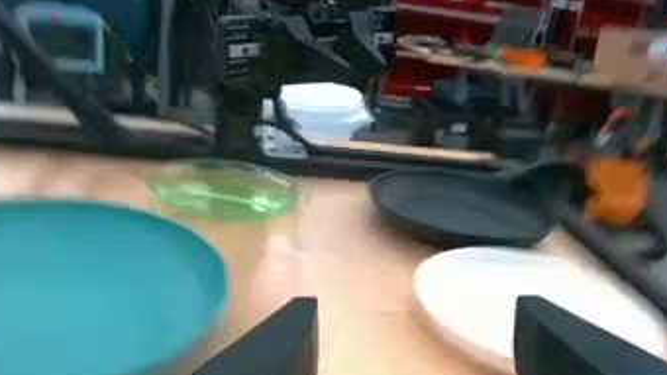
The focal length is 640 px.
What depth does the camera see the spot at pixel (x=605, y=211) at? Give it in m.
About 3.157 m.
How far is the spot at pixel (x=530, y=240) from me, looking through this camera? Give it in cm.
Somewhere near 59.5 cm.
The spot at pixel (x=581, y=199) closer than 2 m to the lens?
Yes.
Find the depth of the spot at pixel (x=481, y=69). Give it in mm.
It's about 3232 mm away.
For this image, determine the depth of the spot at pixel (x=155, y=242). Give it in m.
It's 0.462 m away.
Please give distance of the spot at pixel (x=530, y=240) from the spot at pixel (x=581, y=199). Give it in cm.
About 25.6 cm apart.
